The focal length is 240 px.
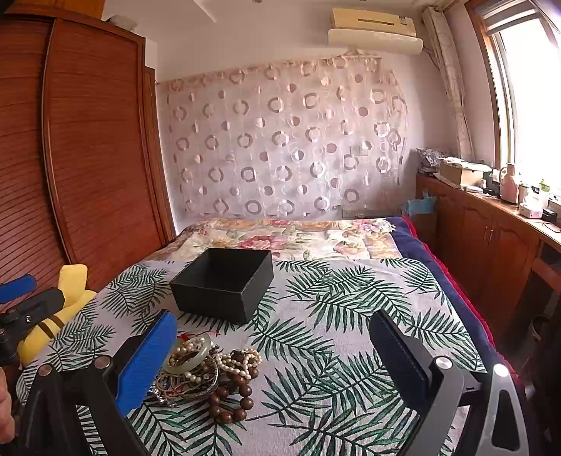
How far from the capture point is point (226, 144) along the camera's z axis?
2110mm

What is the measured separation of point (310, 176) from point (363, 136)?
0.629 meters

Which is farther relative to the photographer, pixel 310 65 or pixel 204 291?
pixel 310 65

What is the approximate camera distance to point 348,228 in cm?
139.2

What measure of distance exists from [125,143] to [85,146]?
30.0 cm

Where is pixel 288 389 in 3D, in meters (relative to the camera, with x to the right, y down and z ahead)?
(0.010, 0.170, 0.209)

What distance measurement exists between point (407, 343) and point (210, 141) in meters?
2.332

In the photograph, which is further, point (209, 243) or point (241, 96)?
point (241, 96)

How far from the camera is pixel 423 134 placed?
184.2cm

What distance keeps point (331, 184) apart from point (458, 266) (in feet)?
4.316

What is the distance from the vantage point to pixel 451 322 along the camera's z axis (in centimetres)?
25.2

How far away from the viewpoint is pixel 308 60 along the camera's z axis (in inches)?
69.40

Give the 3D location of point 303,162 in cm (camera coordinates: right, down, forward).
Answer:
(20.9, -59.5, 210.1)

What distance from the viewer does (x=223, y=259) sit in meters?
0.430

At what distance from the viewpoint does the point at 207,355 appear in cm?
23.0

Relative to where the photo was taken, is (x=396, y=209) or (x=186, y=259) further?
(x=396, y=209)

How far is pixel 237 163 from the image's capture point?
7.094 feet
